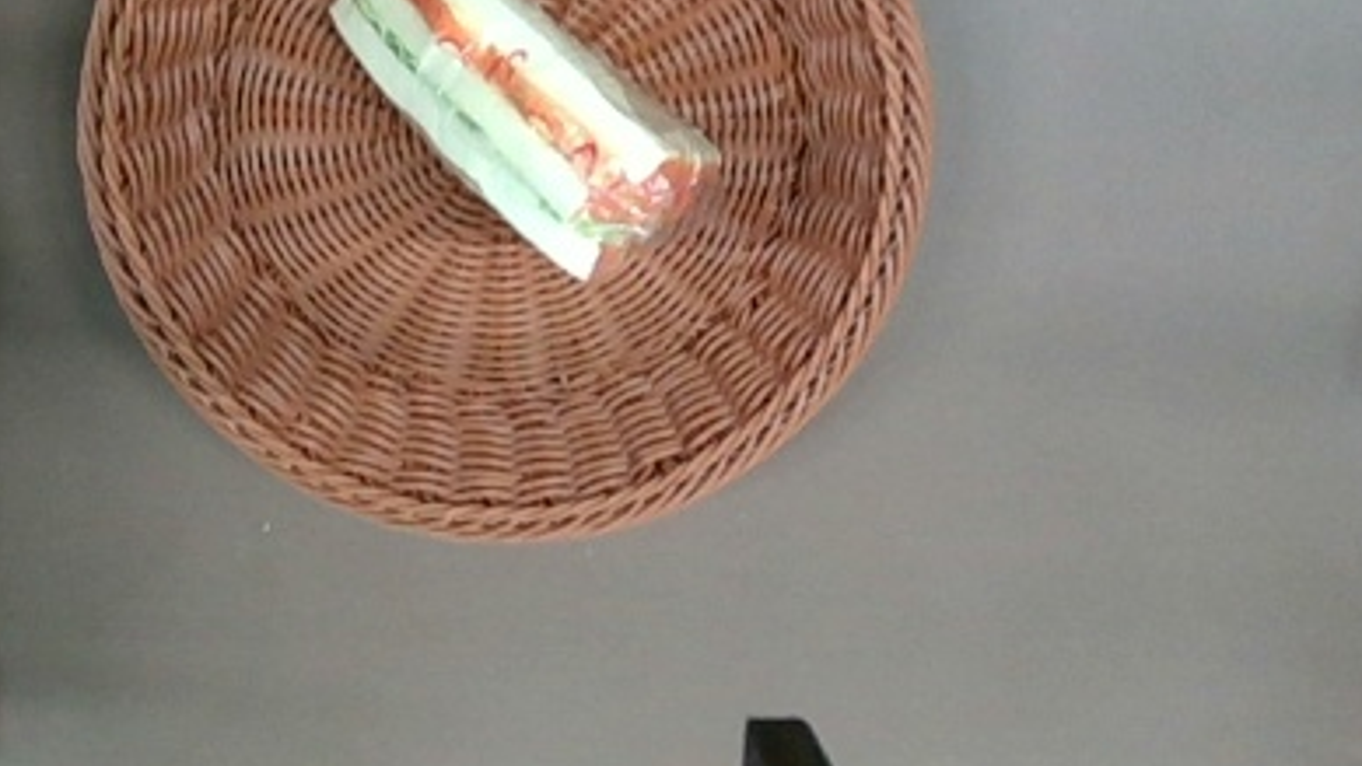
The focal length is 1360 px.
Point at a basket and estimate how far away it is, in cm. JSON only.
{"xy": [229, 292], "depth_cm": 51.3}
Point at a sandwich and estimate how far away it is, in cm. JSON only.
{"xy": [516, 92], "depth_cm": 41.8}
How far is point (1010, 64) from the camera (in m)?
0.517
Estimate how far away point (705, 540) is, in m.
0.568
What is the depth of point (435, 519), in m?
0.505
